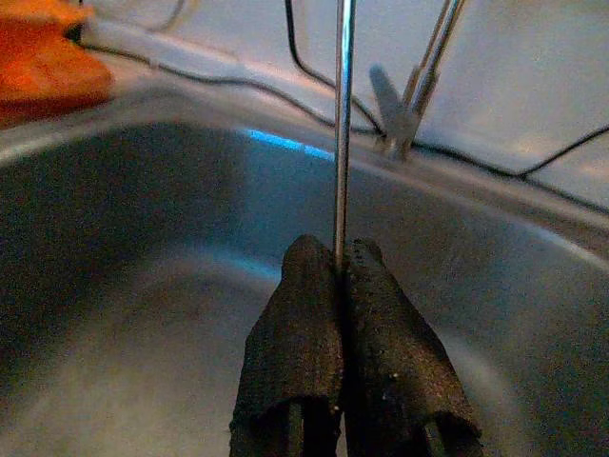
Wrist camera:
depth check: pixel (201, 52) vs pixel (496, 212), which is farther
pixel (201, 52)

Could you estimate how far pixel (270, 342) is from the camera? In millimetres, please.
63 millimetres

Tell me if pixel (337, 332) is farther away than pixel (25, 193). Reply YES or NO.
NO

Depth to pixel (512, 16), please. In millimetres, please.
364 millimetres

